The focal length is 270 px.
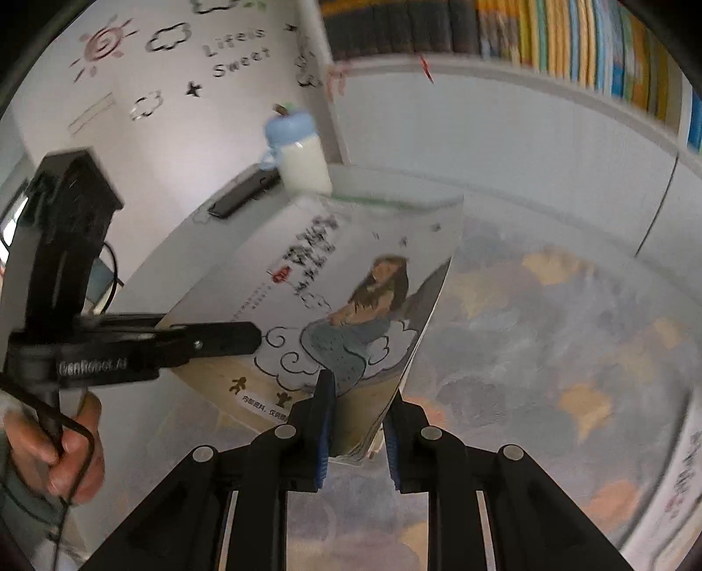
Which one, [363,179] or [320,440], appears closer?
[320,440]

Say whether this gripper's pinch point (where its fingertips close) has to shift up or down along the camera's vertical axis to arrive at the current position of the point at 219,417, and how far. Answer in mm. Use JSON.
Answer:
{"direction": "down", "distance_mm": 48}

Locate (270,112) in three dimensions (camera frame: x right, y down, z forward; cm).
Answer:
(-48.7, -116.6, 122.0)

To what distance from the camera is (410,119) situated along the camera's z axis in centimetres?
28.7

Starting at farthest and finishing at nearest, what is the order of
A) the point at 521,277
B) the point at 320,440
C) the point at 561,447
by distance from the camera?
the point at 521,277 → the point at 561,447 → the point at 320,440

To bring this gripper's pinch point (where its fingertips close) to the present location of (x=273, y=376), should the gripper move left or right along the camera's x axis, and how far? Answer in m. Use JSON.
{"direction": "left", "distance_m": 0.046}

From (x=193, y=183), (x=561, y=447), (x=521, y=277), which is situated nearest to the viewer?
(x=561, y=447)

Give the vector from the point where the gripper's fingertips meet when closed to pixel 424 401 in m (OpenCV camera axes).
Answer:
(0.046, 0.024, 0.041)

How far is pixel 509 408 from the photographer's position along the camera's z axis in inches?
6.04

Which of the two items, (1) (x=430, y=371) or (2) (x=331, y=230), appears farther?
(2) (x=331, y=230)

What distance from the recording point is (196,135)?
3.145 feet

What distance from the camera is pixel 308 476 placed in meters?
0.064

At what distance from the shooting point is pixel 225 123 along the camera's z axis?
1.047 meters

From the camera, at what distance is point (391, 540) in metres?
0.119

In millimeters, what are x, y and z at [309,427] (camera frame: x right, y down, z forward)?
(-15, 38, 82)

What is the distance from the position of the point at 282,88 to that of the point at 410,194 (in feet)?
5.090

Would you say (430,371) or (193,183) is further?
(193,183)

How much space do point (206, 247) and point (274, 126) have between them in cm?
19.7

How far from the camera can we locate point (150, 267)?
0.366 meters

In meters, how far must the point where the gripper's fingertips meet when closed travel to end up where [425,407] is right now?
0.066

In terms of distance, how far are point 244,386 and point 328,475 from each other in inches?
3.10

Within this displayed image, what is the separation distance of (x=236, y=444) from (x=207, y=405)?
46mm

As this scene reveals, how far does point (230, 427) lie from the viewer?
18.0cm

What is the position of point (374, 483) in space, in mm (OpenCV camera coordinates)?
(13, 107, 144)

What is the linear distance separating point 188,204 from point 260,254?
1290 millimetres

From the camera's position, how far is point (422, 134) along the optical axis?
11.70 inches

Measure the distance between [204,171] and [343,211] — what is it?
1304 millimetres
